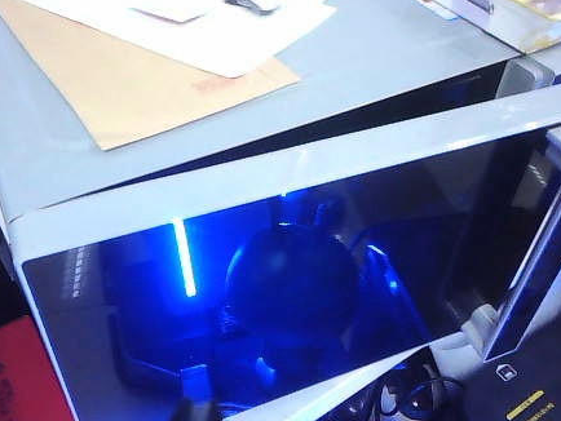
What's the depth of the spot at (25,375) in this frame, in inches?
28.1
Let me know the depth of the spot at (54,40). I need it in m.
0.405
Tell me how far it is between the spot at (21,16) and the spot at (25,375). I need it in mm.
464
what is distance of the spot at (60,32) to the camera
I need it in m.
0.412
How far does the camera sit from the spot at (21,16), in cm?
42.7
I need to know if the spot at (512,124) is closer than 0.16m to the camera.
No.
